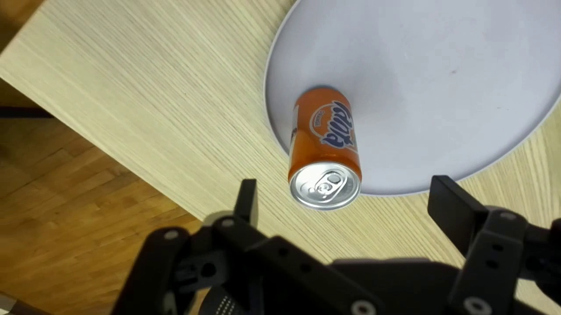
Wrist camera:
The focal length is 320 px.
(1) Tell me how wide the orange can located at (324, 171) is. No need to be exact.
Solution: roughly 5 cm
(2) What's the distance from my viewpoint to the orange can located at (324, 171)? No need to be exact.
Solution: The orange can located at (324, 171) sits about 23 cm away.
